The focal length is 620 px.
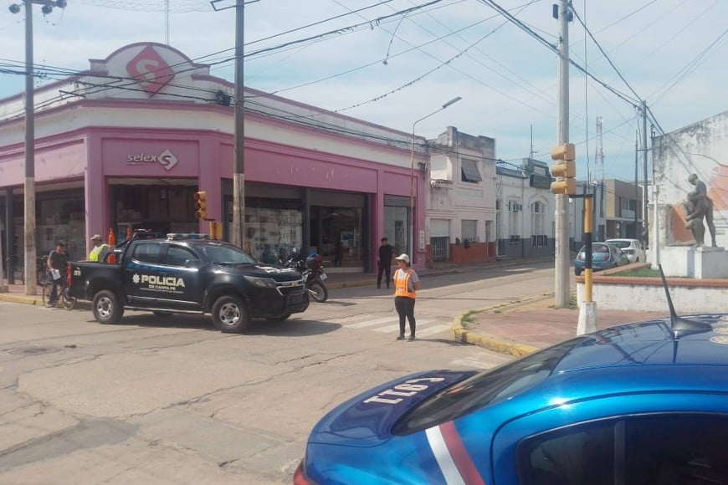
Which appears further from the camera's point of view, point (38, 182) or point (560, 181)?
point (38, 182)

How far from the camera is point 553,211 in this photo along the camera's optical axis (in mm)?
50188

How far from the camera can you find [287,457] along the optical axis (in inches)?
208

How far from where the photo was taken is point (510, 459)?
2029 mm

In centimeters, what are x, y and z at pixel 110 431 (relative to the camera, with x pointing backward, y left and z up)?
(-600, 247, -183)

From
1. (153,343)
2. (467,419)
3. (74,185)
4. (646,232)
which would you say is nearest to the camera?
(467,419)

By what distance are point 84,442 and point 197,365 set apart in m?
3.38

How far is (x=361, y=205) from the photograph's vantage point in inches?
1137

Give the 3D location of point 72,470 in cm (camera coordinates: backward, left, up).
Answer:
(-500, 236, -185)

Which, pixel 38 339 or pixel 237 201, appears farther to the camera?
pixel 237 201

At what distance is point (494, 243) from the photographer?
41.3m

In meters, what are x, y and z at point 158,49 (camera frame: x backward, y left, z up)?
(-20.22, 6.73, 6.32)

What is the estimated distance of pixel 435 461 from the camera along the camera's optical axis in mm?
2170

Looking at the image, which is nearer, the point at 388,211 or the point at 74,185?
the point at 74,185

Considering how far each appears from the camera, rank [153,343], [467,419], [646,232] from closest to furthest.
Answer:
[467,419] < [153,343] < [646,232]

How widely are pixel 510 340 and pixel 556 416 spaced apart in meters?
8.92

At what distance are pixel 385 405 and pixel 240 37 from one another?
16850 millimetres

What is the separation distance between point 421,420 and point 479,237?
37.8 metres

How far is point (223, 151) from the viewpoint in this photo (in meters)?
20.5

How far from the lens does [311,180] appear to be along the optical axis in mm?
24547

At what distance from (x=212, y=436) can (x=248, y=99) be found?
57.8 feet

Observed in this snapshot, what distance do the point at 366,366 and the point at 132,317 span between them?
24.9 feet

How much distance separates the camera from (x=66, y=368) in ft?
28.8
